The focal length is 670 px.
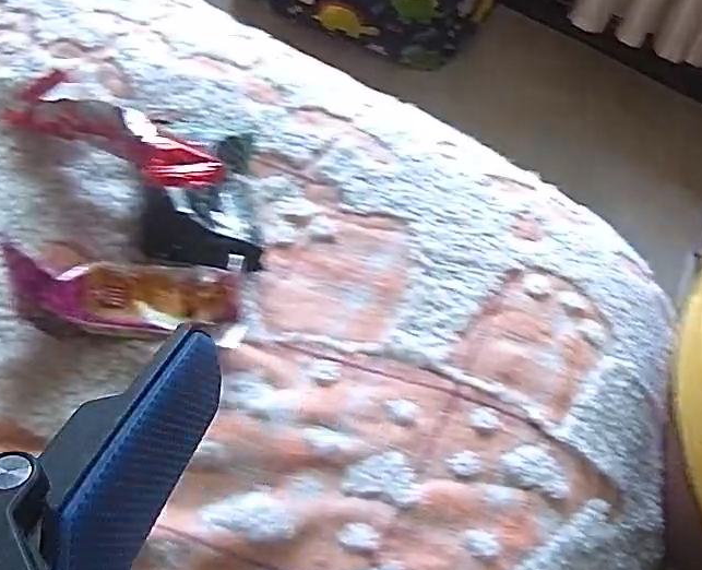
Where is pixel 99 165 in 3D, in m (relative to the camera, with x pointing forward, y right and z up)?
(0.256, -0.103, 0.044)

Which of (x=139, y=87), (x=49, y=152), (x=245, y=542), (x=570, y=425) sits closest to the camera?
(x=245, y=542)

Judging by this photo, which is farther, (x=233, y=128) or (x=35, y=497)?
(x=233, y=128)

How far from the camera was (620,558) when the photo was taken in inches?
8.73

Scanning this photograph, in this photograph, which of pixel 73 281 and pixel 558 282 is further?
pixel 558 282

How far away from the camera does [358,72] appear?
1129 millimetres

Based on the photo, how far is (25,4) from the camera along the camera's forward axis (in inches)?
11.54

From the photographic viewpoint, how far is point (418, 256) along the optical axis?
26.3 centimetres

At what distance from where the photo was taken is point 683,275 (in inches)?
38.53

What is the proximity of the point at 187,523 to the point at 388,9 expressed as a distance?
1.040 meters

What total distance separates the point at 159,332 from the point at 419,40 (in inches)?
40.50

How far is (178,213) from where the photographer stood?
0.751 feet

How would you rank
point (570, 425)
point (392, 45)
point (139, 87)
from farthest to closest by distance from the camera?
point (392, 45) > point (139, 87) > point (570, 425)

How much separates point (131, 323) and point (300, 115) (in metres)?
0.134

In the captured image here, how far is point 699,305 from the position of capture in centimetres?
24.5

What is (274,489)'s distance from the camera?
194 mm

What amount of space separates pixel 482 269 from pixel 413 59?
978 millimetres

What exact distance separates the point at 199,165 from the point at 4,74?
0.122m

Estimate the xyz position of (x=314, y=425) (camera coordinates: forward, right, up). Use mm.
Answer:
(209, -12, -44)

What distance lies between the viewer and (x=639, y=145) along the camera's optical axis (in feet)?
3.809

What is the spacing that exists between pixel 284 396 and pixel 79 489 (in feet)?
0.446

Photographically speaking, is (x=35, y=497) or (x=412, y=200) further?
(x=412, y=200)

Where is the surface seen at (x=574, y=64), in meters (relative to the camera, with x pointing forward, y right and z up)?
(1.273, 0.456, 0.448)
